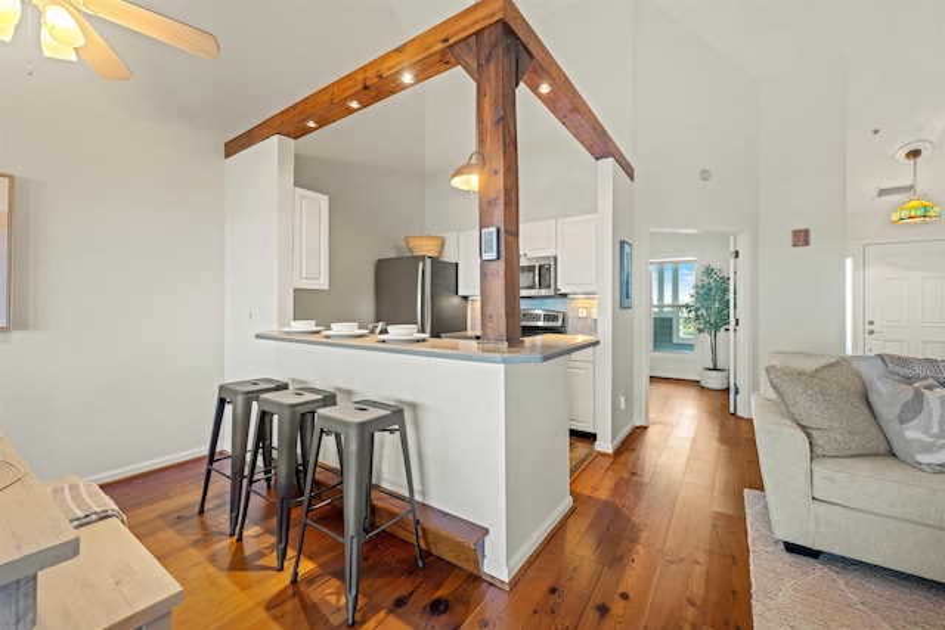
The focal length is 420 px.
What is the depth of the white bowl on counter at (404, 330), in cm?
239.8
